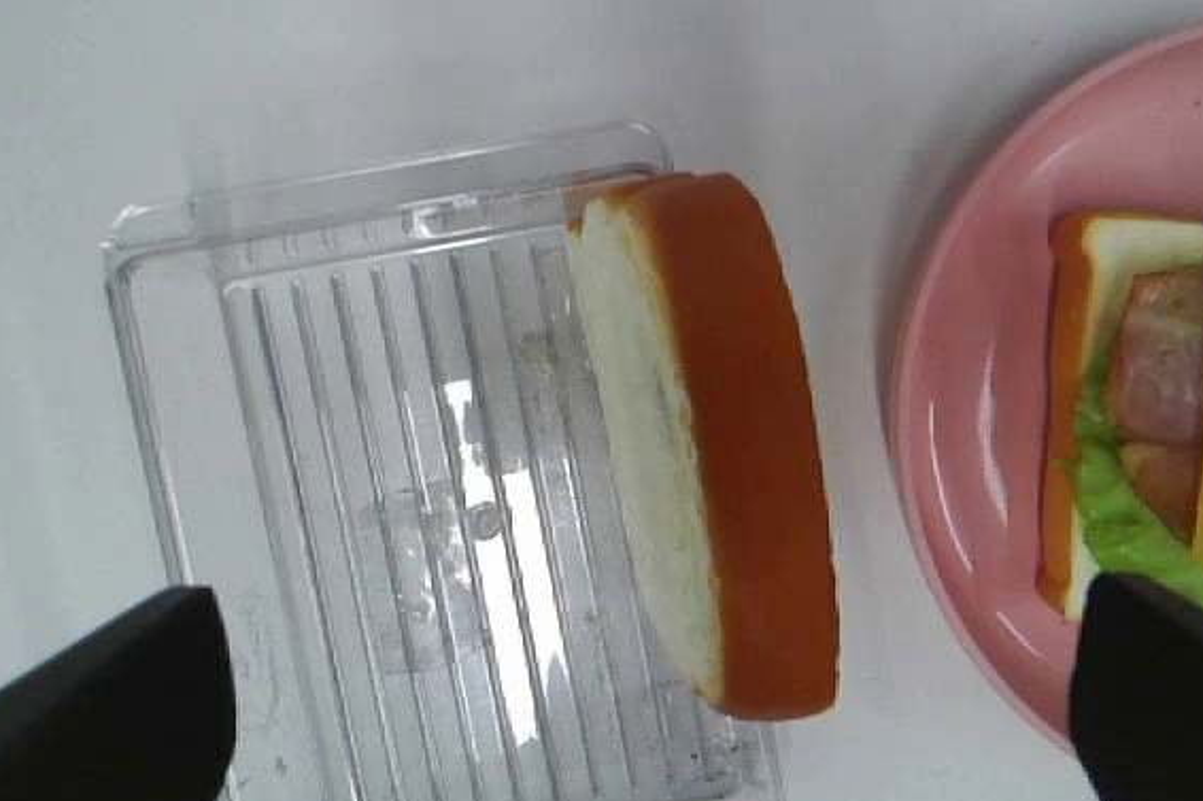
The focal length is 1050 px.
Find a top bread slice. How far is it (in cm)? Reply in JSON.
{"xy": [700, 447], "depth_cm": 15.7}
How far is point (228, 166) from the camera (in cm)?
28.6
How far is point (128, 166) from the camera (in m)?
0.285
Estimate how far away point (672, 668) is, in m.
0.300
